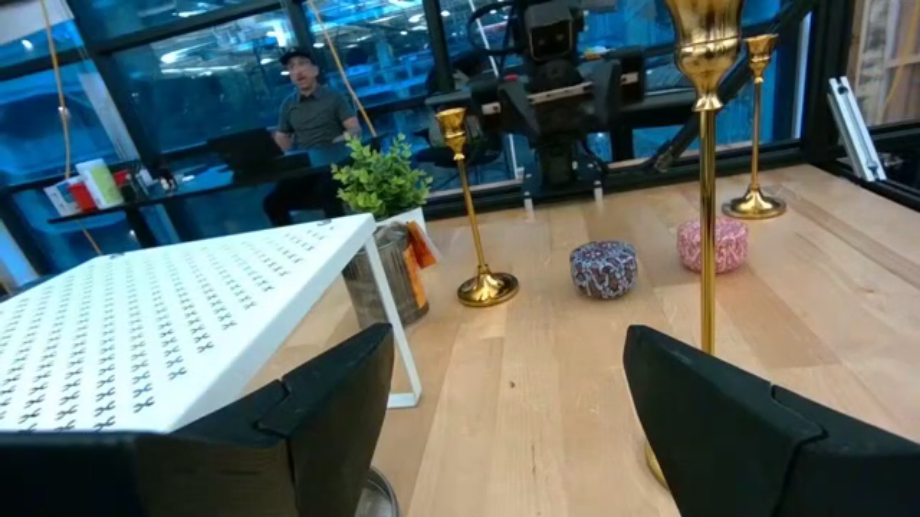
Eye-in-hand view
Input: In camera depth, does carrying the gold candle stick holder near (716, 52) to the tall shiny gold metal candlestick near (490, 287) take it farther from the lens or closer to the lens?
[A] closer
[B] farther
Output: B
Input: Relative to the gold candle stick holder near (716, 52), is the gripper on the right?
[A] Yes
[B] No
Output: B
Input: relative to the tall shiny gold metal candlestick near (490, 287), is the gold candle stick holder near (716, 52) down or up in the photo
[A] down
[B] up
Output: B
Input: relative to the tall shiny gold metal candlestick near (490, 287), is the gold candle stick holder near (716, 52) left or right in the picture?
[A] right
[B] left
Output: A
